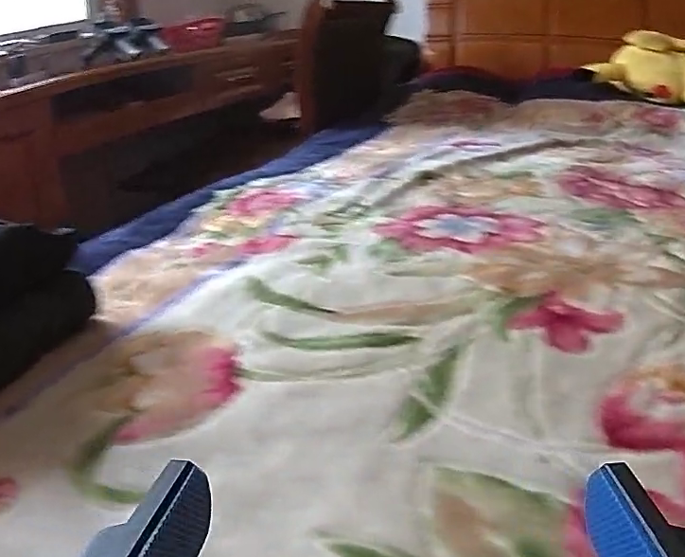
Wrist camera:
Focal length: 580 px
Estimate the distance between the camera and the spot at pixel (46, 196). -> It's roughly 1197 mm from the lens.
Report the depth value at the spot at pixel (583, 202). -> Roughly 787 mm from the viewpoint.
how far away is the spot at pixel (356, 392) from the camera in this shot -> 404 mm.
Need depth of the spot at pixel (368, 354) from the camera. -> Around 451 mm.
